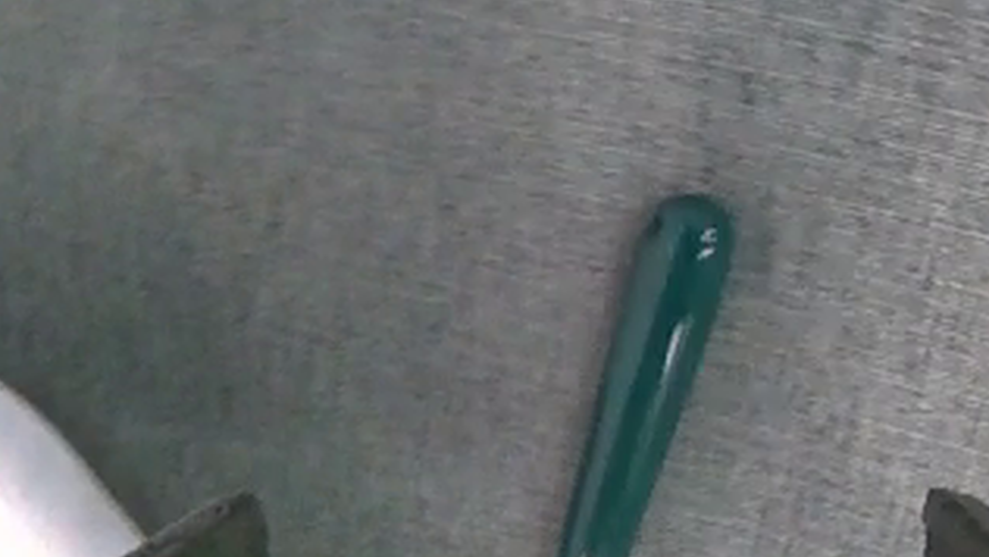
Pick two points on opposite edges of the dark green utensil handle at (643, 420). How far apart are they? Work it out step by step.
Physical span: about 1.4 cm
Opposite edges: (596, 407), (674, 429)
Apparent span = sqrt((674 - 596)^2 + (429 - 407)^2) = 81 px
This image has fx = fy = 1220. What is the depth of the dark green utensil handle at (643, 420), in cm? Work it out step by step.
Depth = focal length * physical span / apparent span = 1220 * 1.4 / 81 = 21.1 cm
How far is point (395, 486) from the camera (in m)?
0.24
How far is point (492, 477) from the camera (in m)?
0.23
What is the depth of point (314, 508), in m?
0.25
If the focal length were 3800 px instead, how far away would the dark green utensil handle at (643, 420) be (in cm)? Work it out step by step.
Depth = focal length * physical span / apparent span = 3800 * 1.4 / 81 = 65.7 cm
